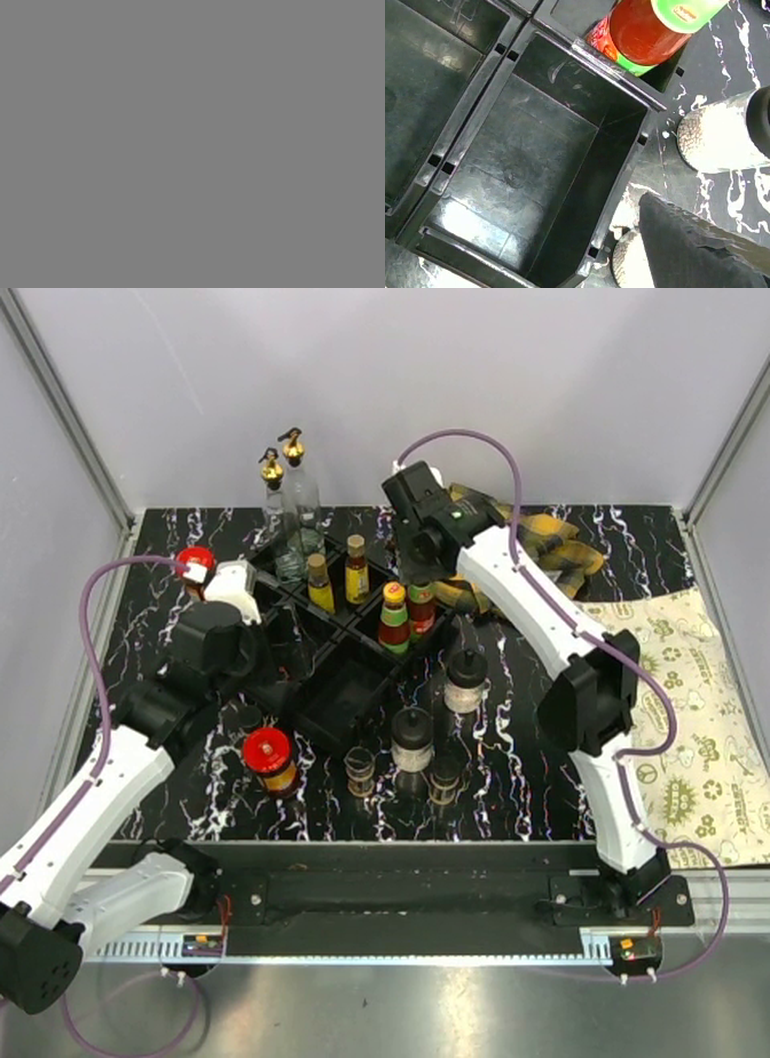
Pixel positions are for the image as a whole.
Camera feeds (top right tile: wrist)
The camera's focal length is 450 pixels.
**For this image, is the black-capped shaker near (756, 125) less than 90 centimeters away from the camera?**
Yes

**So how far away from us is the surface at (630, 6) in this picture? Report lengths in centimeters. Tell me briefly.**
About 30.5 centimeters from the camera.

**From this vantage point, how far off is the surface at (658, 102)? Report lengths in centimeters. Tell me briefly.**
Estimated at 33.6 centimeters.

